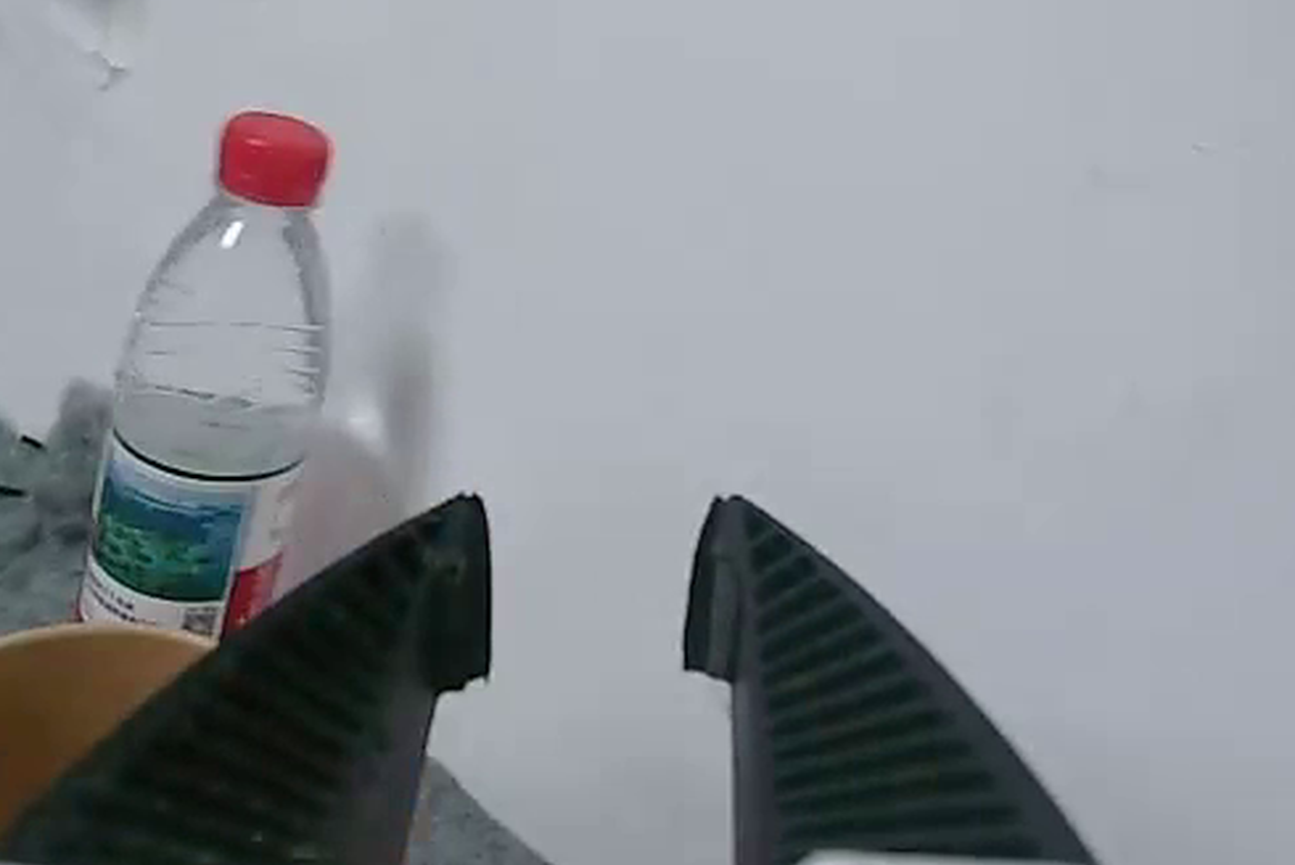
> How wide must the gripper open to fit around the red cap? [inches] Roughly is fine.
1
